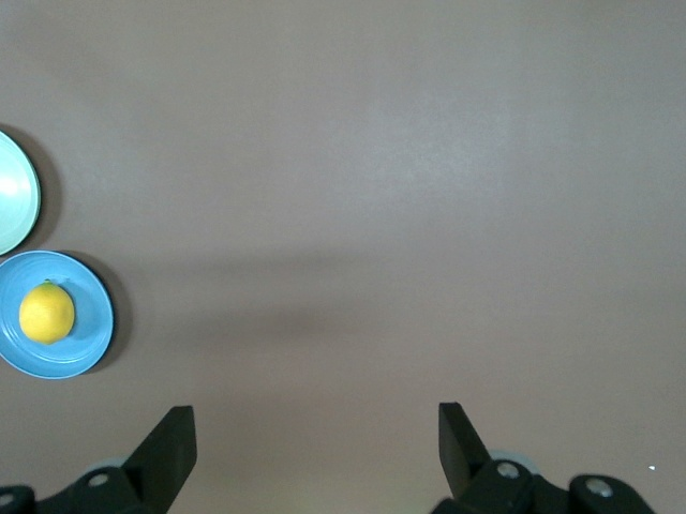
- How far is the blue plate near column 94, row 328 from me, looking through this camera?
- 62.1 centimeters
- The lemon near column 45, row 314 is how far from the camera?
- 57.3 centimeters
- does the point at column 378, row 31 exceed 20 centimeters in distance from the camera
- Yes
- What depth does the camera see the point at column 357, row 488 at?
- 65.7 centimeters
